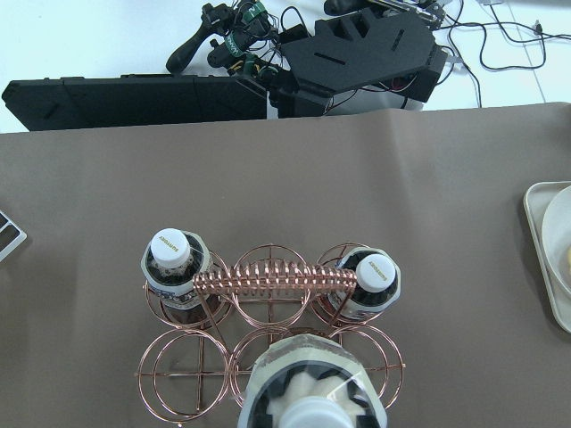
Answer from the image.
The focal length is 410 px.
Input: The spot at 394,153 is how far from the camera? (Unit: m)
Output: It's 0.625 meters away.
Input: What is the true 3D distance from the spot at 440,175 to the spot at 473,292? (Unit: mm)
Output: About 176 millimeters, straight-line.
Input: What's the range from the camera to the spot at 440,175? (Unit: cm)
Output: The depth is 61.6 centimeters.
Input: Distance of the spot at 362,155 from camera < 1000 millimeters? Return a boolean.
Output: True
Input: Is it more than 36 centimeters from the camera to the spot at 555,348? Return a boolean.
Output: True
